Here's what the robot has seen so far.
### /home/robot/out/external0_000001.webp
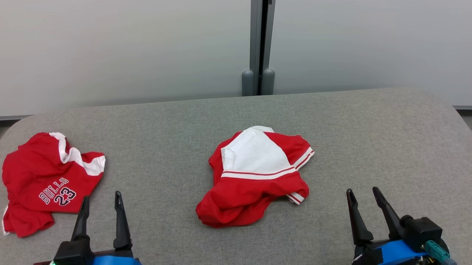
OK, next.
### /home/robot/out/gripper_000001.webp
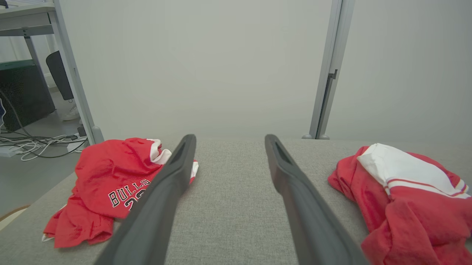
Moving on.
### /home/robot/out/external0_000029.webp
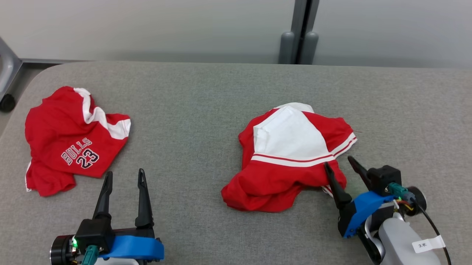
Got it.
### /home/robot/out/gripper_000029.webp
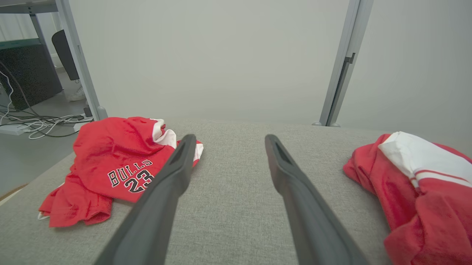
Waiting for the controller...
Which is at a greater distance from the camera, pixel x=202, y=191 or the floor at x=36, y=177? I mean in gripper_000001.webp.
the floor at x=36, y=177
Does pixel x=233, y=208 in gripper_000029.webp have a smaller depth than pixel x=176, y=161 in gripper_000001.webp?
no
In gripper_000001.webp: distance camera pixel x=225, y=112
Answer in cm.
approx. 74.4 centimetres
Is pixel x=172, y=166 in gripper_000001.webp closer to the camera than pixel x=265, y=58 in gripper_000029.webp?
yes
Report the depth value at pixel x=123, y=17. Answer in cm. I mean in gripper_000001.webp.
approx. 63.4 centimetres
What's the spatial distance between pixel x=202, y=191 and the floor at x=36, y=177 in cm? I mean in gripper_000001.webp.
approx. 123.9 centimetres
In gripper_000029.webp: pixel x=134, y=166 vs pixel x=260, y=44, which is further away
pixel x=260, y=44
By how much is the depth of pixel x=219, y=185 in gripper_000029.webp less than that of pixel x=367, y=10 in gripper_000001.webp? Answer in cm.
30.5 centimetres
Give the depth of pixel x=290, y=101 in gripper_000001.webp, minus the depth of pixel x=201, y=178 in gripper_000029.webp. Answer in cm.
43.9 centimetres
